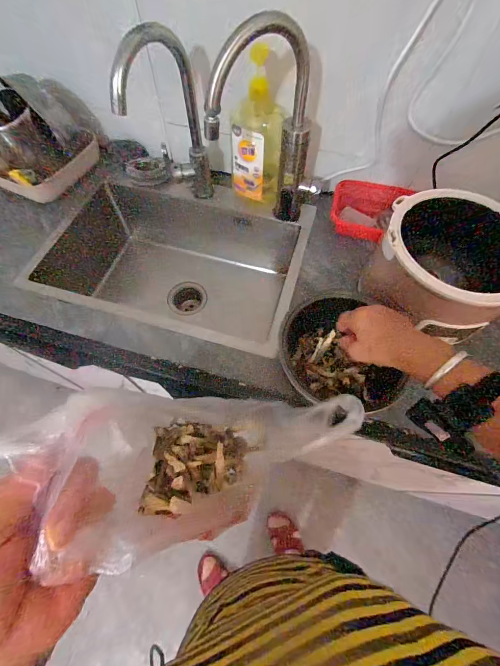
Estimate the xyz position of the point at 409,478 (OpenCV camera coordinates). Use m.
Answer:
(0.558, 0.508, 1.055)

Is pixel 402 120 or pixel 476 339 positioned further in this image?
pixel 476 339

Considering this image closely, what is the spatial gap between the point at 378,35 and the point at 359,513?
1350mm

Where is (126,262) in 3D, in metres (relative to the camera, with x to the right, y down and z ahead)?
(-0.374, -0.214, 0.917)

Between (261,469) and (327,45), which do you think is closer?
(327,45)

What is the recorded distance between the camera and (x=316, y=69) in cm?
58.4

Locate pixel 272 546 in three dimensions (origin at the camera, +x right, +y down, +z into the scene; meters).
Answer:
(0.084, 0.795, 1.122)

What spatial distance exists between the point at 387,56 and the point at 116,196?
0.691 meters

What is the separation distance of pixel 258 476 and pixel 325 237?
0.996 m

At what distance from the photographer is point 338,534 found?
45.34 inches

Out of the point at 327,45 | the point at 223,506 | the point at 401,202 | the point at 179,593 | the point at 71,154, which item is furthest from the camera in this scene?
the point at 179,593

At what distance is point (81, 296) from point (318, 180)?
61.2 cm

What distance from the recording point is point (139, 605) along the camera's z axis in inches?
39.64

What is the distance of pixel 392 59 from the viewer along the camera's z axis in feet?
1.724

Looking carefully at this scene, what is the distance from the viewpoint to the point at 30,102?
2.101ft

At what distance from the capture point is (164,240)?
93.9 centimetres

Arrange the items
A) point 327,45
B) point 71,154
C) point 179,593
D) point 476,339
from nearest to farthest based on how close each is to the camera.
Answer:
1. point 327,45
2. point 476,339
3. point 71,154
4. point 179,593

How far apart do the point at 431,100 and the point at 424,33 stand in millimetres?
98

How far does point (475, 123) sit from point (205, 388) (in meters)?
0.678

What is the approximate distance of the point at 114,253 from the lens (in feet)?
2.890

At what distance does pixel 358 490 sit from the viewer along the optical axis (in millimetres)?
1155

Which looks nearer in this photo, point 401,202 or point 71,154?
point 401,202

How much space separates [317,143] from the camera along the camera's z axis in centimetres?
68.1
